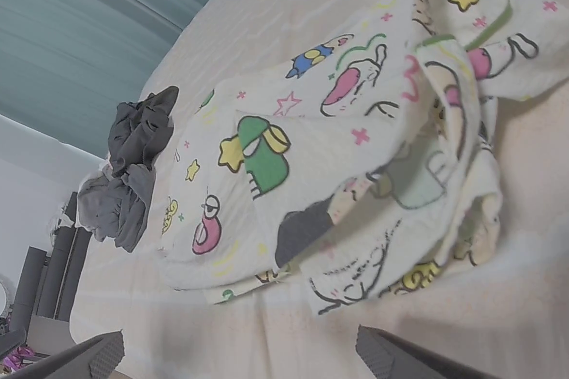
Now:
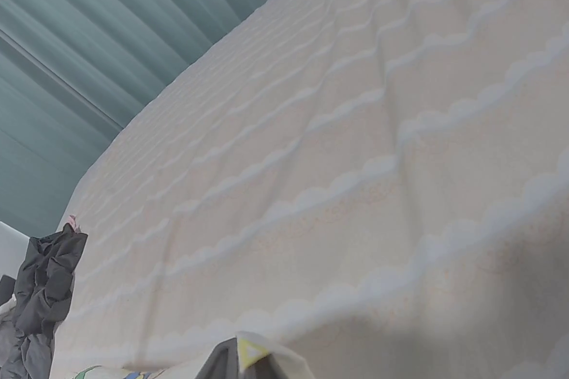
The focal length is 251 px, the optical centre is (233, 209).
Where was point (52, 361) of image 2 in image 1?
[156, 179]
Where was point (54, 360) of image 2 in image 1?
[158, 177]
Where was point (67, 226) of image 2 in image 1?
[152, 94]
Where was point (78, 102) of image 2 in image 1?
[137, 10]
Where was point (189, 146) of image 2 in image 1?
out of view
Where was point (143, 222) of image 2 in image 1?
[252, 31]
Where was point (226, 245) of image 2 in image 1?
out of view
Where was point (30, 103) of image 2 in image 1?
[89, 18]
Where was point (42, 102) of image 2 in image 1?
[100, 15]
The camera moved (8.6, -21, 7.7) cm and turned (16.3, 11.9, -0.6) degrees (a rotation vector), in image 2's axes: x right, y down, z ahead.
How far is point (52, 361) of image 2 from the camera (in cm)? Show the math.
Same point in image 1: (156, 179)
Lens distortion: too large to triangulate
Estimated depth: about 36.0 cm
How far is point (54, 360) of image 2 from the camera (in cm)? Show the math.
Same point in image 1: (158, 177)
Lens distortion: too large to triangulate
Estimated depth: about 35.7 cm
